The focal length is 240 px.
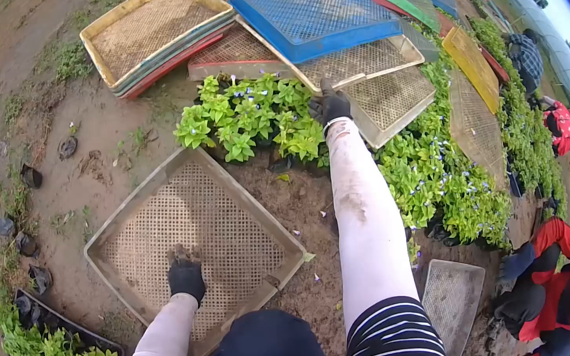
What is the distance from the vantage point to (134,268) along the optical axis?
0.511 meters

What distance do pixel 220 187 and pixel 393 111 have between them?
0.526 m

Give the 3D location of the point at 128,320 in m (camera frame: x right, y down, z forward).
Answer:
(-0.417, 0.384, 0.467)

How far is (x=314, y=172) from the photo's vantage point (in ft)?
2.185

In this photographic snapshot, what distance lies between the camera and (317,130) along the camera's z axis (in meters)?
0.555

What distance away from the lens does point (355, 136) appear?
1.308ft

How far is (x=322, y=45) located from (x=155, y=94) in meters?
0.512

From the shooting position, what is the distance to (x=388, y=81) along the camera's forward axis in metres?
0.663

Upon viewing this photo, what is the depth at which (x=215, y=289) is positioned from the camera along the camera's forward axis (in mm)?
565

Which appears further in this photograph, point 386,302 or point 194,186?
point 194,186

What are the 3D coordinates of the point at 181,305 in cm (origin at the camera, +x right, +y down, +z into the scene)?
(-19.1, 23.8, 37.7)

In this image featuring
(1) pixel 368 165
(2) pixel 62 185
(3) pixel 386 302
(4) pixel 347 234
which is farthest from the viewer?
(2) pixel 62 185

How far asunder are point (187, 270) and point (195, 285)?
1.60 inches

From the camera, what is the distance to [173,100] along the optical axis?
0.662 meters

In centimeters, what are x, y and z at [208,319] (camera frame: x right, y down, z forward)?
(-19.8, 37.6, 53.7)

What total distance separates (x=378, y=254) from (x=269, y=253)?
400 millimetres

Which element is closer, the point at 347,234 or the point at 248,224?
the point at 347,234

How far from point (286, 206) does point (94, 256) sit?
1.779ft

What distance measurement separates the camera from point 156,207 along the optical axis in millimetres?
563

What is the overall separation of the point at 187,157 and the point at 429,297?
94.9cm

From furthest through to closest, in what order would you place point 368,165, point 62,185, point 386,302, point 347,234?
1. point 62,185
2. point 368,165
3. point 347,234
4. point 386,302

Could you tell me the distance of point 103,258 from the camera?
18.95 inches
